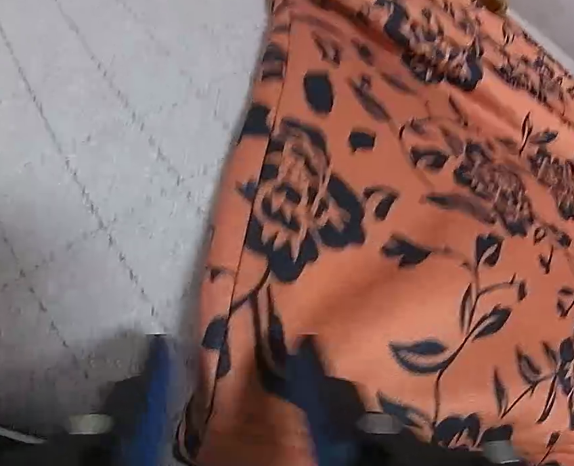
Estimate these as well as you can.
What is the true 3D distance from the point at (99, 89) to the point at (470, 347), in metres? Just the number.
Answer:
0.203
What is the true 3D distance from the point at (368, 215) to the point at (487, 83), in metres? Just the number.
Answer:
0.179
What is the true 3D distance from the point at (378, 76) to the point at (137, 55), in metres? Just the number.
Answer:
0.144
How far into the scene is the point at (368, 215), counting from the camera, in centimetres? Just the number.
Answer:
18.7
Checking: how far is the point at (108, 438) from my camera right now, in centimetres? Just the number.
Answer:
7.1
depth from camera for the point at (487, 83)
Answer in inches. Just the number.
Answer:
10.8
